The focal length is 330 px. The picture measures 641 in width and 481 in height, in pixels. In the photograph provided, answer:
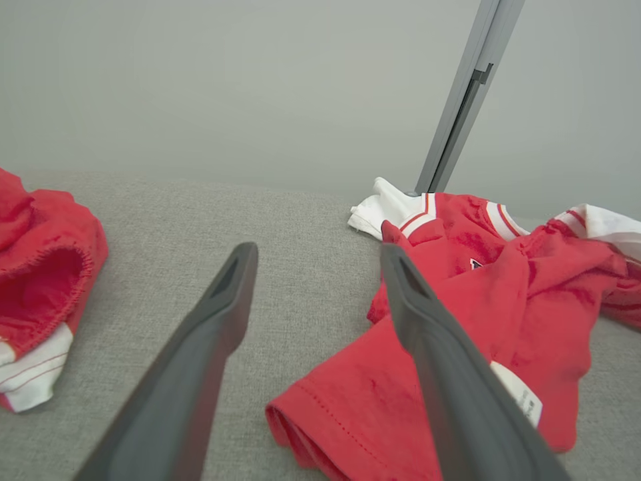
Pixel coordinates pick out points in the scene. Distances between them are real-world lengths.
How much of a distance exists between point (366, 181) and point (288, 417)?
1.883ft

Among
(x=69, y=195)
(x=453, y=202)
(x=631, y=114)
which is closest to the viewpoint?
(x=69, y=195)

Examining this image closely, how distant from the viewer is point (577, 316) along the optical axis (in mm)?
201

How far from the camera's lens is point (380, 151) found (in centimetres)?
63.2

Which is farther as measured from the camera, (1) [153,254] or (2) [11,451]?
(1) [153,254]

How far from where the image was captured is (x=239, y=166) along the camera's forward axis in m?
0.652

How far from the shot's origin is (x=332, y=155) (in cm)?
63.6

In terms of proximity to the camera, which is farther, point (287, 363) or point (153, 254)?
point (153, 254)

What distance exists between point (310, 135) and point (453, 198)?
0.336m

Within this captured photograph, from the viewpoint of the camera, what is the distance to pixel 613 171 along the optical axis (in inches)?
25.43

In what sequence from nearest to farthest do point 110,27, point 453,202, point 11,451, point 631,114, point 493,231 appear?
point 11,451
point 493,231
point 453,202
point 110,27
point 631,114

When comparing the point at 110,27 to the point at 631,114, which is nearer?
the point at 110,27

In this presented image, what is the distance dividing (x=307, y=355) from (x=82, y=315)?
137mm

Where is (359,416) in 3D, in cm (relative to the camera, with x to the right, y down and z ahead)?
(1.7, 7.7, 14.4)

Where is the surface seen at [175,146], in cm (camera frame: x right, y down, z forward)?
(-27.9, -18.0, 63.0)

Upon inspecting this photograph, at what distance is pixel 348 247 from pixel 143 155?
54.2cm

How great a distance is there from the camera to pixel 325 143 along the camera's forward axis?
623 millimetres

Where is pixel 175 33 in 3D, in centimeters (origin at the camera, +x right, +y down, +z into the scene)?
(-23.3, -33.3, 51.6)

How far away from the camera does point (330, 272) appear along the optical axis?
10.08 inches

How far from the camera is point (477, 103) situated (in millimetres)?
582

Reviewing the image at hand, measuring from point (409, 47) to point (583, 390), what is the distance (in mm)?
527

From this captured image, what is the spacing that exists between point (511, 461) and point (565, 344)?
0.570 feet

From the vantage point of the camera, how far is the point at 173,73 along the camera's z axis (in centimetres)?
55.3
